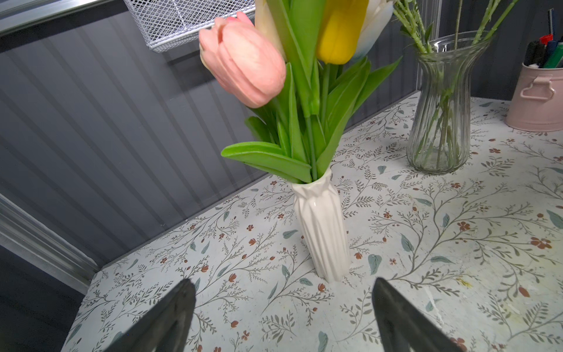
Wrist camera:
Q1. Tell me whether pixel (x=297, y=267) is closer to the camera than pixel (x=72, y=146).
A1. yes

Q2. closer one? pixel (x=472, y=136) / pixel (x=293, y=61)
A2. pixel (x=293, y=61)

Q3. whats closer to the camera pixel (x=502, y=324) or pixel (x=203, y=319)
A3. pixel (x=502, y=324)

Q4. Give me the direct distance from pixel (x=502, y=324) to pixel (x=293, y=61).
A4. 334 mm

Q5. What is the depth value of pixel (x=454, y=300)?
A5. 242 mm

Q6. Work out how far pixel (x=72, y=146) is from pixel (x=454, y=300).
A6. 705 mm

